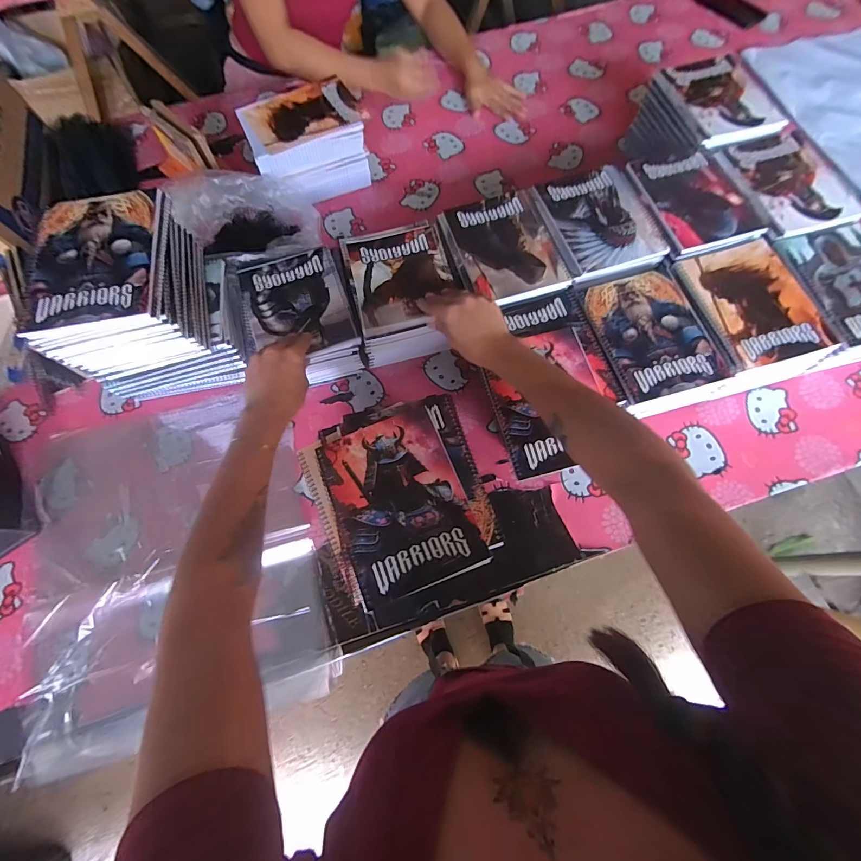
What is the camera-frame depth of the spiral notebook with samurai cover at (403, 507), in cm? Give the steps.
Opposite edges: (386, 410), (458, 575)
Physical size parallel to the image plane ≈ 20.8 cm
Apparent size = √((458 − 386)² + (575 − 410)²) = 180 px
Focal length ≈ 400 px
Depth = focal length × physical size / apparent size = 400 × 20.8 / 180 = 46.2 cm
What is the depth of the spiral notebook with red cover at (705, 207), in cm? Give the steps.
Opposite edges: (627, 164), (767, 227)
Physical size parallel to the image plane ≈ 24.9 cm
Apparent size = √((767 − 627)² + (227 − 164)²) = 154 px
Depth = focal length × physical size / apparent size = 400 × 24.9 / 154 = 64.7 cm
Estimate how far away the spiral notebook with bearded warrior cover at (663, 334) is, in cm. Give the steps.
Opposite edges: (624, 278), (682, 391)
Physical size parallel to the image plane ≈ 18.4 cm
Apparent size = √((682 − 624)² + (391 − 278)²) = 127 px
Depth = focal length × physical size / apparent size = 400 × 18.4 / 127 = 58.0 cm
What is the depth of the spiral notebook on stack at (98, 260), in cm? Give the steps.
Opposite edges: (91, 198), (90, 322)
Physical size parallel to the image plane ≈ 15.2 cm
Apparent size = √((91 − 90)² + (322 − 198)²) = 124 px
Depth = focal length × physical size / apparent size = 400 × 15.2 / 124 = 49.0 cm
